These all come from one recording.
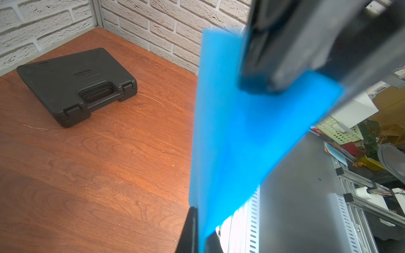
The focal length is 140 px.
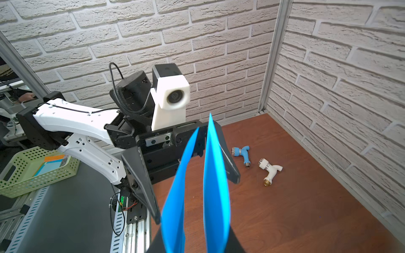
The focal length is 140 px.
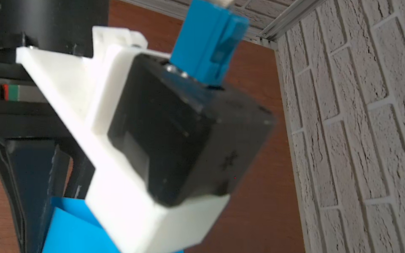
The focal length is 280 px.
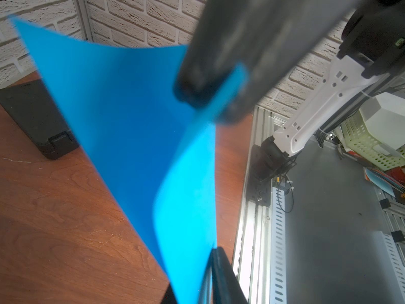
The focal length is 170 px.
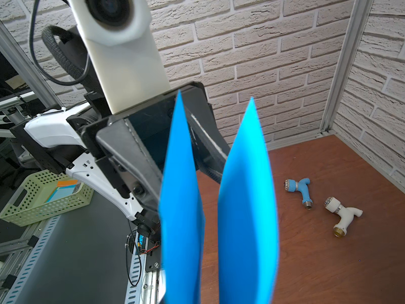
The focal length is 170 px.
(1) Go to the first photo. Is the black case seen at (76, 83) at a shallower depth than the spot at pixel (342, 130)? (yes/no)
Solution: yes
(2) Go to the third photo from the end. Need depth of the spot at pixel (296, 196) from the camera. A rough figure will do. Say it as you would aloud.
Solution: seventy-two centimetres
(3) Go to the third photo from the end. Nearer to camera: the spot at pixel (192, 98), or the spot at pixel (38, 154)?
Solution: the spot at pixel (192, 98)
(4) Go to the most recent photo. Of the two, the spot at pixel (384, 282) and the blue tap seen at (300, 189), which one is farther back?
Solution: the blue tap seen at (300, 189)
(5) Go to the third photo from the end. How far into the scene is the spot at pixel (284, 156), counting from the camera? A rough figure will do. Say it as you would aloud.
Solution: seventy-four centimetres
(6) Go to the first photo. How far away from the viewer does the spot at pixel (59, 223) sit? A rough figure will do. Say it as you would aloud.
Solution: twenty-nine centimetres
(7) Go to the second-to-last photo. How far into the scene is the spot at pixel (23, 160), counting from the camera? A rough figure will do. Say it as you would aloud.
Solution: thirty-eight centimetres
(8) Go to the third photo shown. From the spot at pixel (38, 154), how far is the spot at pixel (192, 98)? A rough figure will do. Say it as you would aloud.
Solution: eleven centimetres
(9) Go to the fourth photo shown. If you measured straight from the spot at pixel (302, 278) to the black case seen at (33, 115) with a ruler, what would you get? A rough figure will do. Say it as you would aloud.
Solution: seventy-one centimetres
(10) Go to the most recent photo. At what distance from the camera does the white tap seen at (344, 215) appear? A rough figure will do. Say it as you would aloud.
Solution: forty-five centimetres
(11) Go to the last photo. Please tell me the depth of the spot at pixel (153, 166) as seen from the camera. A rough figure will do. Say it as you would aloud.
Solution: ten centimetres
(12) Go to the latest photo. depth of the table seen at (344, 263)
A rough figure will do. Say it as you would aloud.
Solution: forty centimetres
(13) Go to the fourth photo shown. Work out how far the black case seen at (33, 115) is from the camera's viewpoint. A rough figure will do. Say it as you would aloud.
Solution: thirty-eight centimetres
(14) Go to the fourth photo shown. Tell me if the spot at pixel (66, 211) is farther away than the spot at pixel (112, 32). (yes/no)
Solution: no
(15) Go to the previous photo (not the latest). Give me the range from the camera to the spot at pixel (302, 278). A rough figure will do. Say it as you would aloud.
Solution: forty centimetres
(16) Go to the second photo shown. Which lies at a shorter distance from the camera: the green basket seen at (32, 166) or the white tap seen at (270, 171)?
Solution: the white tap
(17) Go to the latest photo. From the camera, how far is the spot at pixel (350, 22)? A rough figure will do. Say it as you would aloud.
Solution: fifty-two centimetres
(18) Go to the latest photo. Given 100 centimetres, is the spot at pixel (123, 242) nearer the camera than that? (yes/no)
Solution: yes
